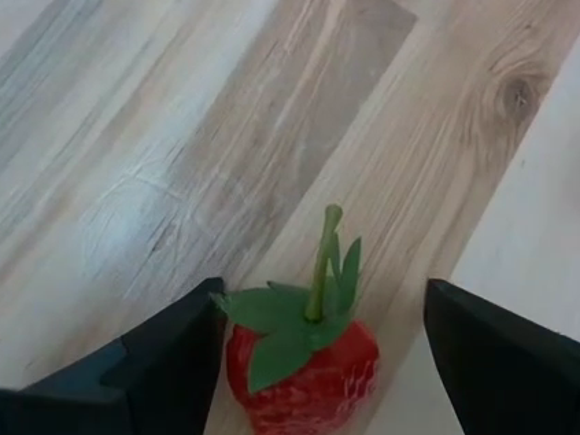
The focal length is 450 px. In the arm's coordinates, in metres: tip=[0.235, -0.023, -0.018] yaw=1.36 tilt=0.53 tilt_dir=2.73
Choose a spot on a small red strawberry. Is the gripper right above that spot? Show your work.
Small red strawberry: at (300, 350)
Spot straight below the gripper: (321, 301)
Gap right in the image ≈ -0.008 m
Gap up in the image ≈ -0.010 m
Image right, in the arm's axes = (cos(yaw), sin(yaw)) = (cos(1.36), sin(1.36)) = (0.209, 0.978)
Image up, in the arm's axes = (-sin(yaw), cos(yaw)) = (-0.978, 0.209)
Move = gap right × image right + gap up × image up = -0.008 × (0.209, 0.978) + (-0.010) × (-0.978, 0.209) = (0.008, -0.010) m
New position = tip + move = (0.235, -0.023) + (0.008, -0.010) = (0.243, -0.033) m
Length of the move = √(0.008² + (-0.010)²) = 0.013 m
Lined up (within 0.02 m)? 0.013 < 0.02, so yes
